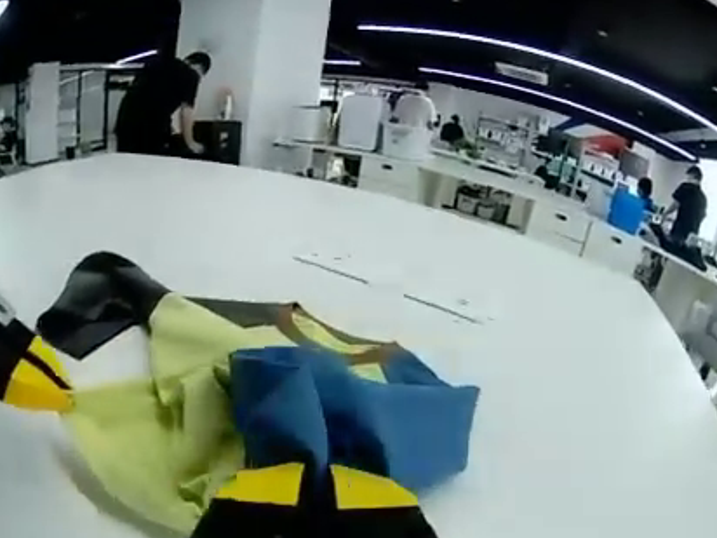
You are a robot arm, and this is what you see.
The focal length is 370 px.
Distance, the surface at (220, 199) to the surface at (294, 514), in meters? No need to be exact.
0.85
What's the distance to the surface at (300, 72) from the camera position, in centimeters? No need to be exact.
282
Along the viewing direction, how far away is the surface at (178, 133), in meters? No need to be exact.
1.99
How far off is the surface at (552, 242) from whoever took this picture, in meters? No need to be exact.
2.10
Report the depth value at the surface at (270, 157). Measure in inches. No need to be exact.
111
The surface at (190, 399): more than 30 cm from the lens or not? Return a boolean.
false
